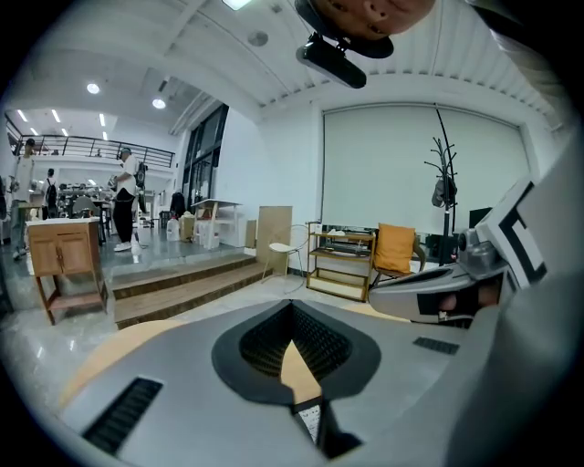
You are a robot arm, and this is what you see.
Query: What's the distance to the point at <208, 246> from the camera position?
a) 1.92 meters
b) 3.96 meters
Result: a) 1.92 meters
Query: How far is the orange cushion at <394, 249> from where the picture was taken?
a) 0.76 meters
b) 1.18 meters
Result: b) 1.18 meters
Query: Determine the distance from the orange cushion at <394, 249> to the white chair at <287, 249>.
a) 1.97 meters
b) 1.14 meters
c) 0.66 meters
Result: b) 1.14 meters
